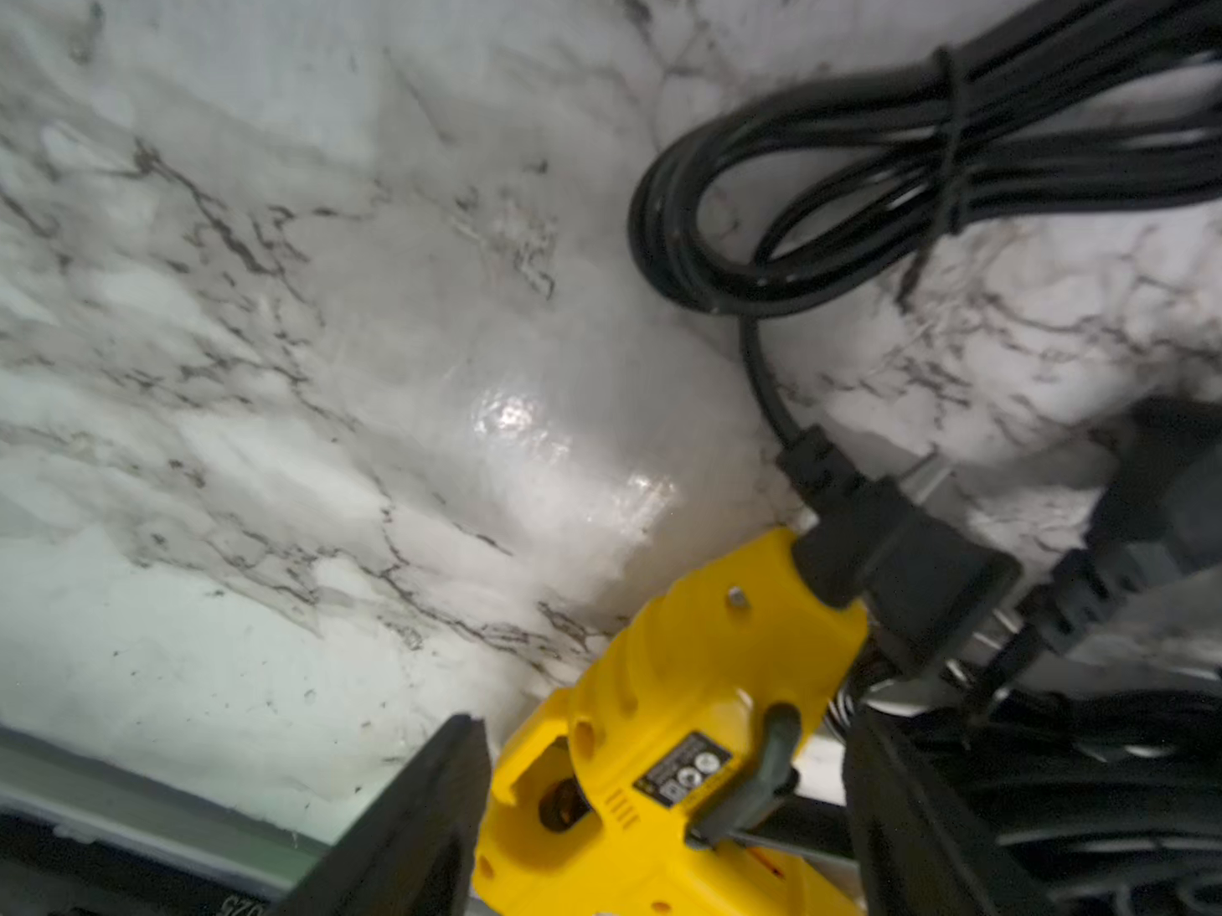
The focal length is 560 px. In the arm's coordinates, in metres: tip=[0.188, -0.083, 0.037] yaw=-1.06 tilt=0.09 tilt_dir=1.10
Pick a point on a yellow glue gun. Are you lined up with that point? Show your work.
Yellow glue gun: pixel (670, 693)
Going straight down, the gripper lands at: (658, 739)
Offset right in the image ≈ 0.002 m
Offset up in the image ≈ 0.007 m
Image right, in the arm's axes = (cos(yaw), sin(yaw)) = (cos(-1.06), sin(-1.06)) = (0.489, -0.872)
Image up, in the arm's axes = (-sin(yaw), cos(yaw)) = (0.872, 0.489)
Move = offset right * image right + offset up * image up = 0.002 * (0.489, -0.872) + 0.007 * (0.872, 0.489) = (0.007, 0.002) m
Target = tip + move = (0.188, -0.083) + (0.007, 0.002) = (0.195, -0.081) m
Distance to move = sqrt(0.007^2 + 0.002^2) = 0.007 m
Lined up (within 0.02 m)? 0.007 < 0.02, so yes
